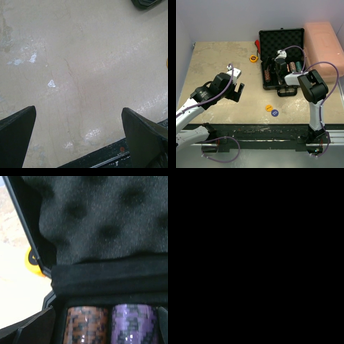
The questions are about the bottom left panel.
Pixel (49, 214) appears at a camera distance of 6.5 inches.
Pixel (42, 256) sits 6.9 inches from the camera.
The distance from pixel (42, 256) to pixel (159, 199) is 4.5 inches.
